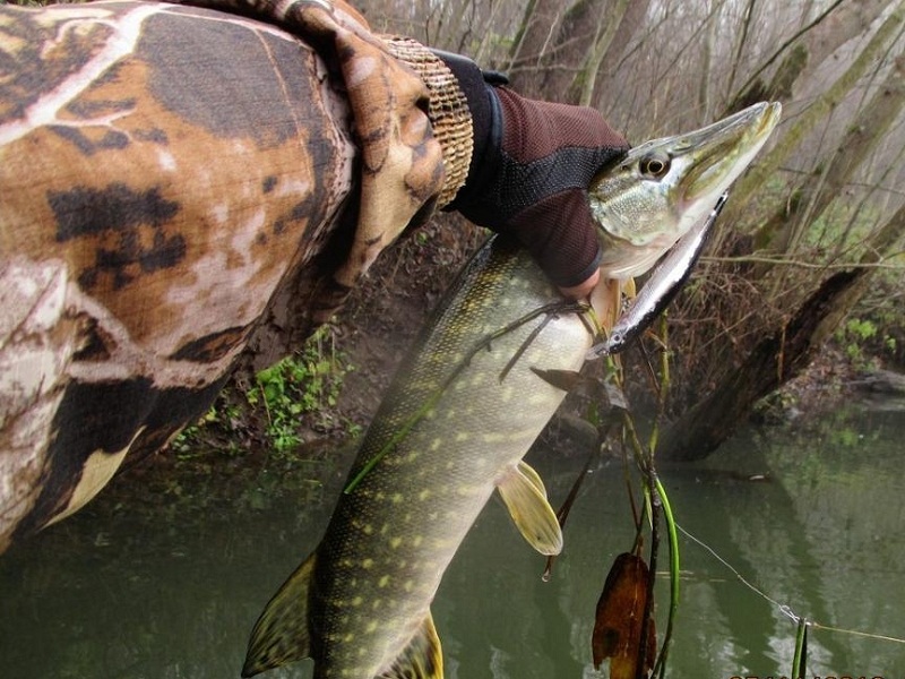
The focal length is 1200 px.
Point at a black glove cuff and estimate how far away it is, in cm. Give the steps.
Position in the image: (480, 123)
Edge pixels: (473, 61), (481, 190)
Apparent size = sqrt((481 - 473)**2 + (190 - 61)**2) = 129 px
True size ~ 8.0 cm
Depth = focal length * true size / apparent size = 1200 * 8.0 / 129 = 74.4 cm
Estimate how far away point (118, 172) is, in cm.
53.8
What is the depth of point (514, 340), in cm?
84.1
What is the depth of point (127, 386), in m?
0.570
